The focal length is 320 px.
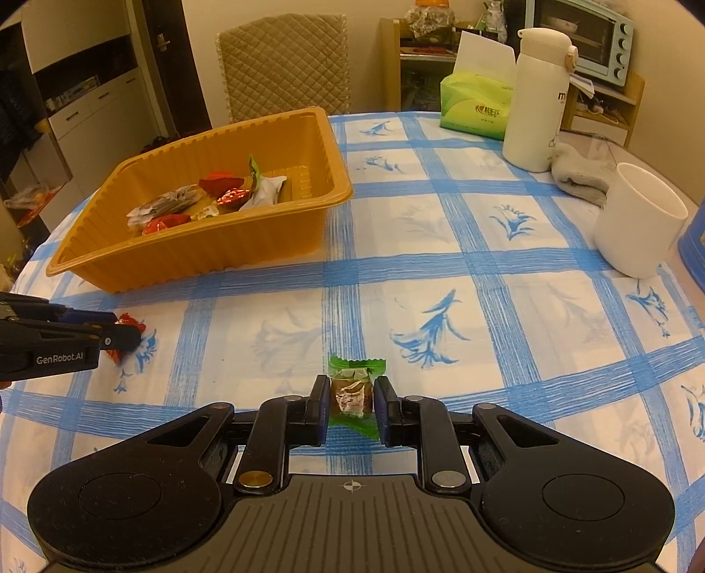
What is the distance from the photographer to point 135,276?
0.801 feet

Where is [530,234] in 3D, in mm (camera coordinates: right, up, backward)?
(168, 66, -273)

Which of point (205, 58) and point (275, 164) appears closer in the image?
point (275, 164)

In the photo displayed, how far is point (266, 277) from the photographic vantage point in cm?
25.8

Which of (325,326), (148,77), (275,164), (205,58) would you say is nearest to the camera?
(325,326)

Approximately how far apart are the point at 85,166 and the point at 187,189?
2.255 m

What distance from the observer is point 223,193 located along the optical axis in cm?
32.1

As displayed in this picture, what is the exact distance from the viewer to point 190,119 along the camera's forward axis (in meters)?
2.540

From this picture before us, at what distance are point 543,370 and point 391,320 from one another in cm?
11.1

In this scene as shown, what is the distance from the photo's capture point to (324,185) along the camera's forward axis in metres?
0.256

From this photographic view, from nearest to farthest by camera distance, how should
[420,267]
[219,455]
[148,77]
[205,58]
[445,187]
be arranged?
[219,455] < [420,267] < [445,187] < [205,58] < [148,77]

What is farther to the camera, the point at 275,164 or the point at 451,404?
the point at 275,164

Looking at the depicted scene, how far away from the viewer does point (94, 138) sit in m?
1.612

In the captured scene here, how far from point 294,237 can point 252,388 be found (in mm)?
116

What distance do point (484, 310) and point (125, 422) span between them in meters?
0.270

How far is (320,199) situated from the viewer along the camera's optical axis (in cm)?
20.6

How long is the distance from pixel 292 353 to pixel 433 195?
21.4 cm

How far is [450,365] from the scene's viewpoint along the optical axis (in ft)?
0.653

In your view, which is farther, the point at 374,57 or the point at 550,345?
the point at 374,57

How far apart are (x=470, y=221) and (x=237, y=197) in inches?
8.74

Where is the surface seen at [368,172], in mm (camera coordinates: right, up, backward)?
(18, 151, -353)

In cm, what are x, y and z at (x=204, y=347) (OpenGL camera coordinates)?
(-10.6, -3.1, -21.9)

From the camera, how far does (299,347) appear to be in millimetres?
215
